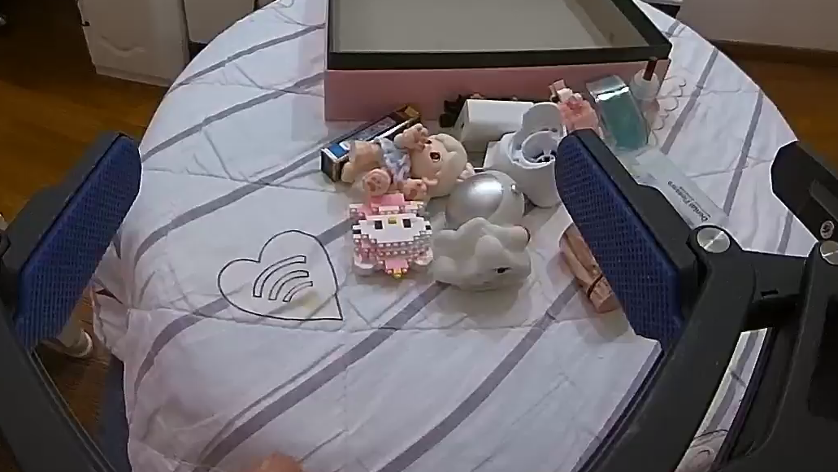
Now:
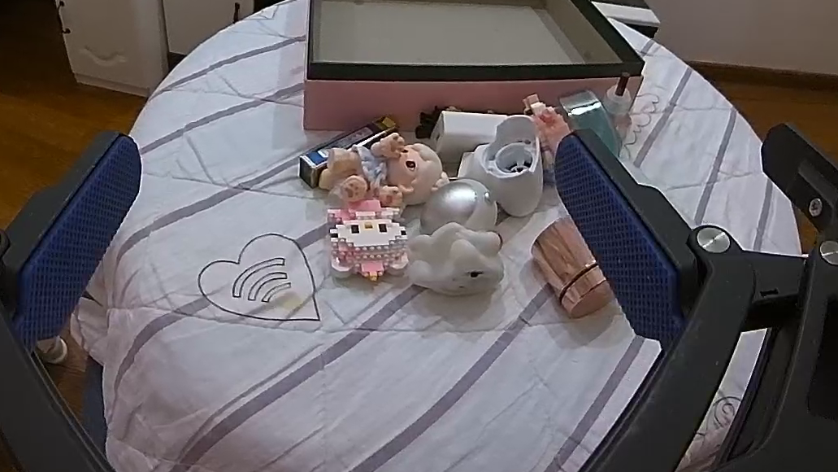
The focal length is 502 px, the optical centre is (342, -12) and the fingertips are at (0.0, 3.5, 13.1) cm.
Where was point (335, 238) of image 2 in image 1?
[357, 234]
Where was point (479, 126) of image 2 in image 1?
[504, 114]
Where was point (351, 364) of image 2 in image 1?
[372, 365]
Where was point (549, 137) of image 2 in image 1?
[575, 125]
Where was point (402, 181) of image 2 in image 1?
[426, 173]
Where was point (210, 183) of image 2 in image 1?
[228, 179]
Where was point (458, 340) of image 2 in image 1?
[481, 338]
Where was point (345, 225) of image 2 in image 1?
[367, 220]
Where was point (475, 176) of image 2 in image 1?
[501, 166]
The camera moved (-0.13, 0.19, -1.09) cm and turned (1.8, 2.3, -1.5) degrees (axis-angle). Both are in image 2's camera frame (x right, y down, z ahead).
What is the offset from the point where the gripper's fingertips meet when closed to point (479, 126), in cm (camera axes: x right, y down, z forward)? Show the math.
In image 1: (504, 114)
Lens distortion: small
With the camera's turn undone = (504, 114) rotated by (-1.8, -2.3, 1.5) degrees = (480, 133)
Parallax in y = 133 - 126 = 7 px, too small to triangulate
Depth by eye ~ 32.8 cm
Right of the camera ~ 9.4 cm
Down from the camera ~ 9.5 cm
From the fingertips = (right, down, depth) - fingertips = (9.4, 9.5, 32.8) - (0.0, 3.5, 13.1) = (9.4, 6.0, 19.7) cm
Would the fingertips close on that exact spot? no
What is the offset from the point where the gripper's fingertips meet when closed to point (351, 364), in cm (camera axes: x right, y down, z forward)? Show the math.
In image 1: (372, 365)
Lens distortion: significant, but it mostly cancels in the depth
With the camera's turn undone = (372, 365) rotated by (-1.8, -2.3, 1.5) degrees = (342, 390)
Parallax in y = 390 - 364 = 26 px
Pixels from centre = 390 - (-12) = 402 px
Depth = (focal length * move down - pixels from centre * move ahead) / parallax = (502 * 0.19 - 402 * (-1.09)) / 26 = (95.38 - (-438.18)) / 26 = 533.56 / 26 = 20.5 cm
Right of the camera ~ 0.5 cm
Down from the camera ~ 19.3 cm
From the fingertips = (right, down, depth) - fingertips = (0.5, 19.3, 20.5) - (0.0, 3.5, 13.1) = (0.5, 15.8, 7.4) cm
Would the fingertips close on that exact spot? no
